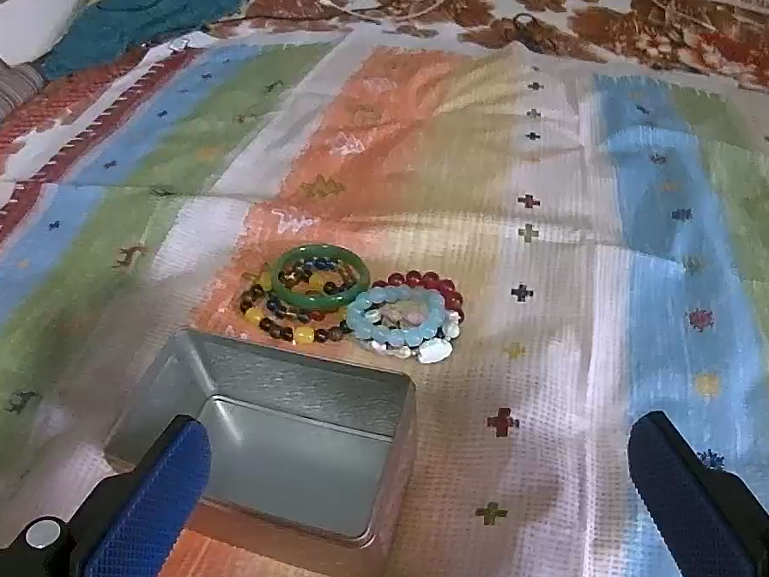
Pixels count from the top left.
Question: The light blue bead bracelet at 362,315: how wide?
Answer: approx. 67 mm

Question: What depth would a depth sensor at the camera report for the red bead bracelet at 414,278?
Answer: approx. 389 mm

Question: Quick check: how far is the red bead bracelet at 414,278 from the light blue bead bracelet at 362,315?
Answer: approx. 56 mm

